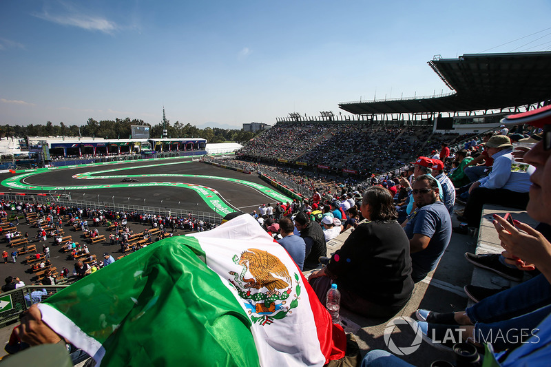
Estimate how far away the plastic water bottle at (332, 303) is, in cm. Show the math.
Endpoints: (334, 283), (333, 323)
Physical span ≈ 38.2 cm
Span in the image = sqrt((334 - 333)^2 + (323 - 283)^2) = 40 px
Focal length ≈ 250 px
Depth = focal length * physical span / span in the image = 250 * 38.2 / 40 = 238.8 cm
